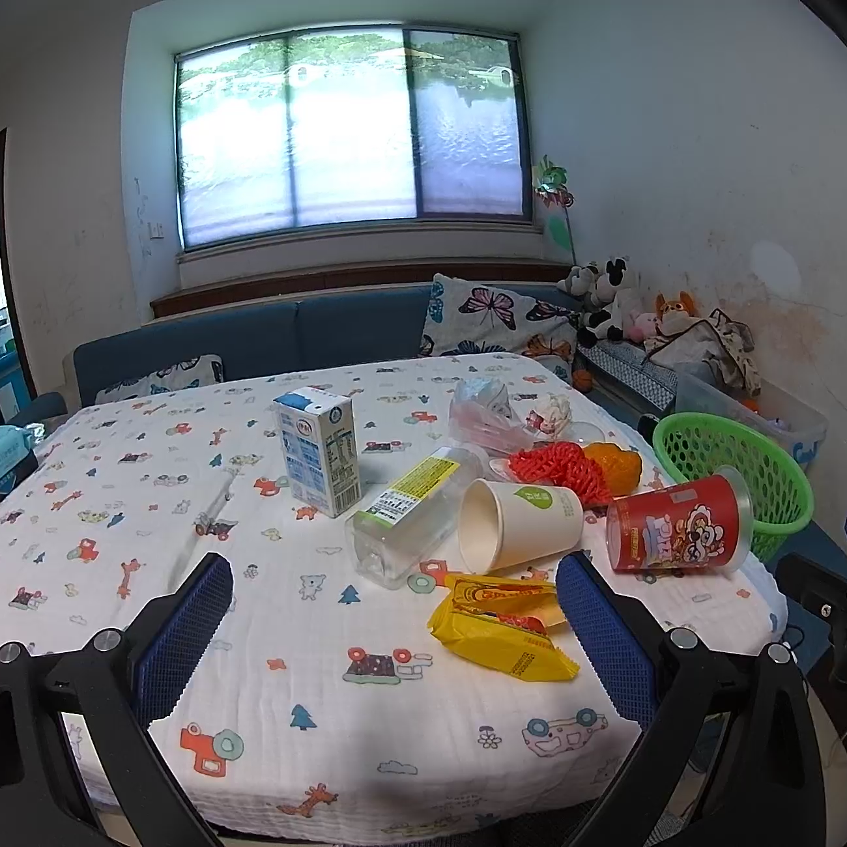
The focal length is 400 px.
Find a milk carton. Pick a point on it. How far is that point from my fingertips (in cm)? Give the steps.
Where the fingertips would meet: pixel (388, 548), depth: about 13.1 cm
Milk carton: pixel (317, 430), depth: about 32.7 cm
Ahead = object depth - fingertip depth = 32.7 - 13.1 = 19.6 cm
Right of the fingertips: about -5.9 cm
Down from the fingertips: about -4.5 cm
Straight-line distance = sqrt(ahead^2 + right^2 + down^2) = sqrt(19.6^2 + (-5.9)^2 + (-4.5)^2) = 21.0 cm
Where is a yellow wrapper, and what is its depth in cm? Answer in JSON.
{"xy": [494, 621], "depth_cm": 21.1}
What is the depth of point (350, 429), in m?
0.357
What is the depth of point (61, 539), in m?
0.336
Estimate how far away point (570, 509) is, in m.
0.281
